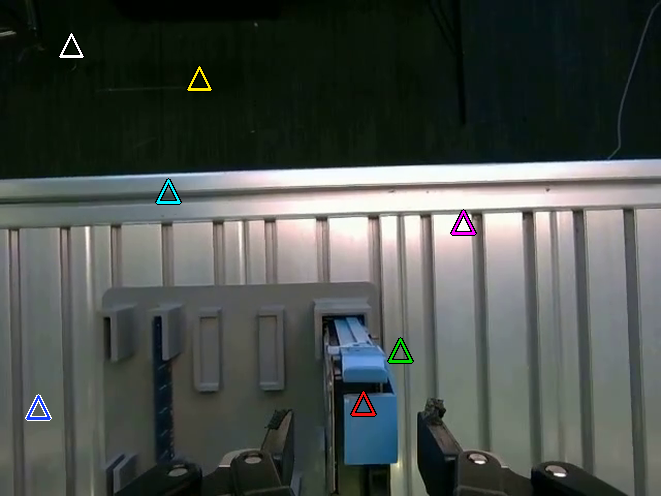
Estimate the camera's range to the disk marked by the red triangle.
0.154 m

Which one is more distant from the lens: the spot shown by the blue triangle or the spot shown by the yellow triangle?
the spot shown by the yellow triangle

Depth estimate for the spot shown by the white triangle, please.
1.103 m

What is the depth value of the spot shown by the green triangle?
0.313 m

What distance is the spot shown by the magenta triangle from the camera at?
0.315 m

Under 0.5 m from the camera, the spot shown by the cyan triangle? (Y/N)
Y

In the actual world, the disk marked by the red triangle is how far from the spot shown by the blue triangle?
0.286 m

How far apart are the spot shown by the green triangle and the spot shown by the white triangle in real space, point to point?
1.269 m

